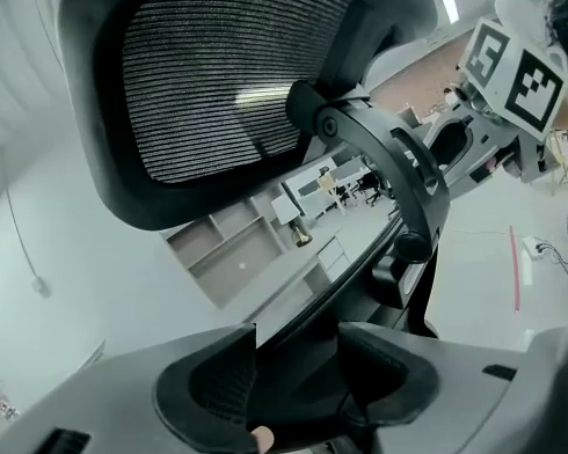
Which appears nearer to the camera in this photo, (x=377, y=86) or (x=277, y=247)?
(x=277, y=247)

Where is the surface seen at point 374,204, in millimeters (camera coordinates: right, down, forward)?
(1786, -471, 3192)

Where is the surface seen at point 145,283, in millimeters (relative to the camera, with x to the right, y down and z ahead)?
(-855, 326, 898)

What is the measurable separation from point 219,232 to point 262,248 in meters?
0.341

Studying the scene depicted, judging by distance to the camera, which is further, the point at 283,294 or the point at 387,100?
the point at 387,100

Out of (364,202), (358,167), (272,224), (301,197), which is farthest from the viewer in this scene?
(301,197)

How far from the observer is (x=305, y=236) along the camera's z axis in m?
1.250

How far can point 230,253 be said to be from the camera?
1179 mm

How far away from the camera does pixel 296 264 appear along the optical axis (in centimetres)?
101.4

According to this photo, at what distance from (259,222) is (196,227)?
432 millimetres

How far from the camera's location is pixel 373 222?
2.520 m

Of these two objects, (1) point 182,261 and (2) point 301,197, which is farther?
(2) point 301,197

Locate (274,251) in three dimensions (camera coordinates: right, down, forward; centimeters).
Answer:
(-7.6, 18.9, 132.1)

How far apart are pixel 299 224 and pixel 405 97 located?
16.930ft

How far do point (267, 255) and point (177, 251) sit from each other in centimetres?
61.3

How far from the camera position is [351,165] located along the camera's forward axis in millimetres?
2905

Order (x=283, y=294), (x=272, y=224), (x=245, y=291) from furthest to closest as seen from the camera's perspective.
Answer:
(x=272, y=224), (x=245, y=291), (x=283, y=294)

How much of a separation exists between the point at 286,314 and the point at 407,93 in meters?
5.796

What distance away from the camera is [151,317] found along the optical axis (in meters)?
0.872

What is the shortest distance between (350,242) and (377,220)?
23.94 inches

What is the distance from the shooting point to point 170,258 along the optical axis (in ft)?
3.204

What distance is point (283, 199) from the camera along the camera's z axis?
1199 mm

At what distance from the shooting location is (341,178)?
3.279m
